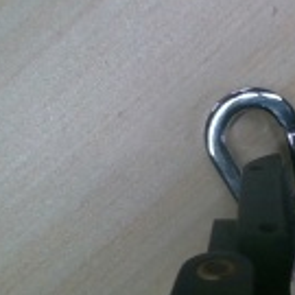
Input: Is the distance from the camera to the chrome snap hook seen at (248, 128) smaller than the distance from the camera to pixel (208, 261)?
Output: no
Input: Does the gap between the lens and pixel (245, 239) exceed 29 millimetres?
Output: yes
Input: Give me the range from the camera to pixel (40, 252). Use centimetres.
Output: 12.3 centimetres.
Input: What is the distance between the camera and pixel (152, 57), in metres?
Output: About 0.117 metres.
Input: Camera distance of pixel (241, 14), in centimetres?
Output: I'd say 11.4 centimetres.
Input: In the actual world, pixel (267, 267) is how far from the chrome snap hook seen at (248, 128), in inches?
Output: I get 2.0 inches.
